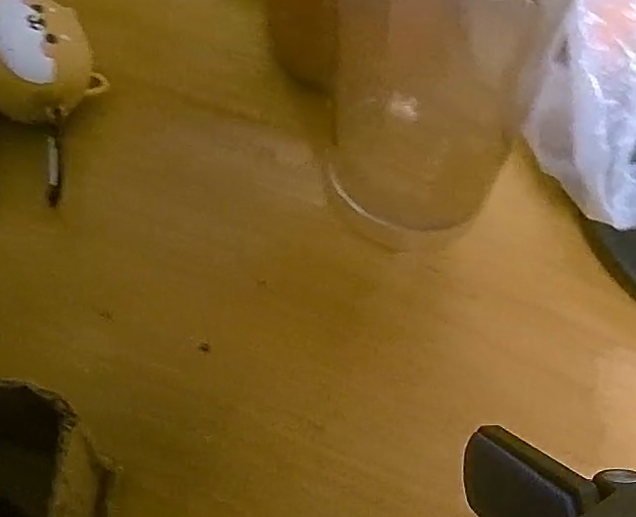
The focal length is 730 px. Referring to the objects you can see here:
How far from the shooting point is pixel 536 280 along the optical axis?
298 mm

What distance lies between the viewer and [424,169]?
0.831 ft

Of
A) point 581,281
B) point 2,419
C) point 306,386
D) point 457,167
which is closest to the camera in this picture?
point 2,419

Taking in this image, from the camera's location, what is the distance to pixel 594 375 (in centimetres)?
27.8

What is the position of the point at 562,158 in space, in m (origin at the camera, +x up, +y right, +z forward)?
(0.042, 0.105, 0.299)

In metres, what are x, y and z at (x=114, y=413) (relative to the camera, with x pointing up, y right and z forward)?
(-0.058, -0.075, 0.263)

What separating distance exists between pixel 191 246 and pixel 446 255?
106mm

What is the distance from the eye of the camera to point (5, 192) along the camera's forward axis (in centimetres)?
30.8

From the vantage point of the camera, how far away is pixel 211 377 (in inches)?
10.69

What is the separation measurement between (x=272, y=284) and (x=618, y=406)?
0.489 feet

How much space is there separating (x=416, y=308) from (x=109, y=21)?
221mm

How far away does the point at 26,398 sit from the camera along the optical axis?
0.192 metres

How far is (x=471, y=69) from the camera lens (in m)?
0.206

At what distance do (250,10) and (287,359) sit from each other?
194 millimetres

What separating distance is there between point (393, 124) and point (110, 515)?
16.7 centimetres

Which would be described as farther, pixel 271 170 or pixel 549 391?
pixel 271 170

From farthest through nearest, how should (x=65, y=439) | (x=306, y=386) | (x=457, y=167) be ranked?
(x=306, y=386), (x=457, y=167), (x=65, y=439)

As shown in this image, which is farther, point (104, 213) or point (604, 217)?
point (104, 213)

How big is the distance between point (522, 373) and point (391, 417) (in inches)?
2.19

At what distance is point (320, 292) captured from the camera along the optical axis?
0.291 m

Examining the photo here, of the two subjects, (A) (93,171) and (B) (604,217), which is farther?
(A) (93,171)

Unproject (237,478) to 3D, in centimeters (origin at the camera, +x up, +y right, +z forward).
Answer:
(-7.9, -2.8, 25.3)

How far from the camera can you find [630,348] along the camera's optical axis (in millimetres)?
284
